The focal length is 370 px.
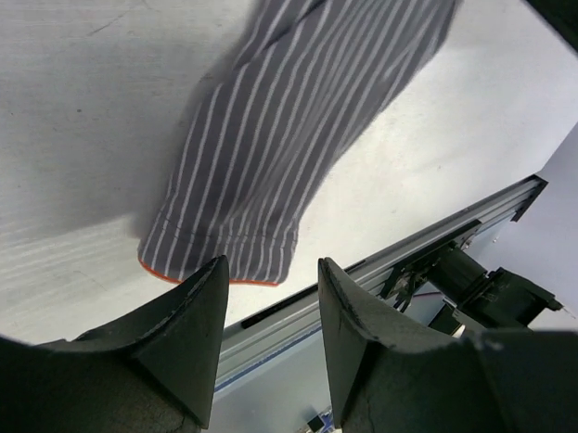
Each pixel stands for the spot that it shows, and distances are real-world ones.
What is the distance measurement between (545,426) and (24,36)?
0.434ft

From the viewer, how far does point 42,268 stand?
0.476ft

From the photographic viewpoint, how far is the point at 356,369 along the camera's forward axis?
0.224 ft

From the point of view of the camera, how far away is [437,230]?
1.507 feet

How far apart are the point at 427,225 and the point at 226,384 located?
0.273 metres

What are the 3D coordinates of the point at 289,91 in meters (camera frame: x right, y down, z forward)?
(0.000, -0.052, 0.151)

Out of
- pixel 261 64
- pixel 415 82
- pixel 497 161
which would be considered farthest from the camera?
pixel 497 161

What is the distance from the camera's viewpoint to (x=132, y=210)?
0.155m

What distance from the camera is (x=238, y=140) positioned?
15.3cm

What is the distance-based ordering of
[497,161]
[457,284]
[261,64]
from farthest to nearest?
[457,284] → [497,161] → [261,64]

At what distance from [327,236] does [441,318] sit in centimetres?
71.7

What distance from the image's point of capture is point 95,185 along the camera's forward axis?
13.7 centimetres

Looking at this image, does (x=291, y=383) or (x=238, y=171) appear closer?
(x=238, y=171)

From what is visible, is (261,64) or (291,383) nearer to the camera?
(261,64)

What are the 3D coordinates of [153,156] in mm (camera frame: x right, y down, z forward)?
(-54, -24, 145)

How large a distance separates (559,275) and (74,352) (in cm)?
82.3

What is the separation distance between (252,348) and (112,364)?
299mm

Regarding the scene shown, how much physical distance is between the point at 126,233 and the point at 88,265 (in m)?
0.022

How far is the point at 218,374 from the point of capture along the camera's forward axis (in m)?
0.323

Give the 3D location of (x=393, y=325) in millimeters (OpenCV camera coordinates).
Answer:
(23, 24, 78)

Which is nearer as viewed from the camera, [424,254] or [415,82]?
[415,82]

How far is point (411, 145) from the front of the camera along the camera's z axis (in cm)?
27.2

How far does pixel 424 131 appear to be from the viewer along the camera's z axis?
270 millimetres
